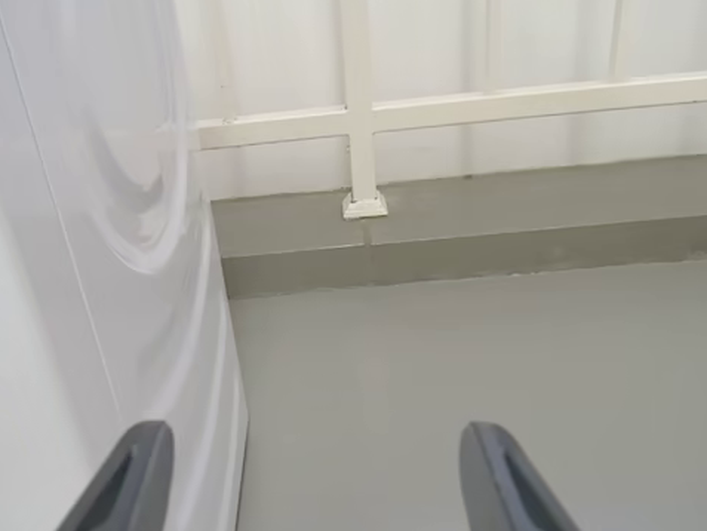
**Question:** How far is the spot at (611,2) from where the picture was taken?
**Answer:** I'd say 1100 mm.

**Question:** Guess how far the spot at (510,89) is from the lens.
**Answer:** Somewhere near 1088 mm.

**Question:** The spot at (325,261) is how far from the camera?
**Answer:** It's roughly 1088 mm from the lens.

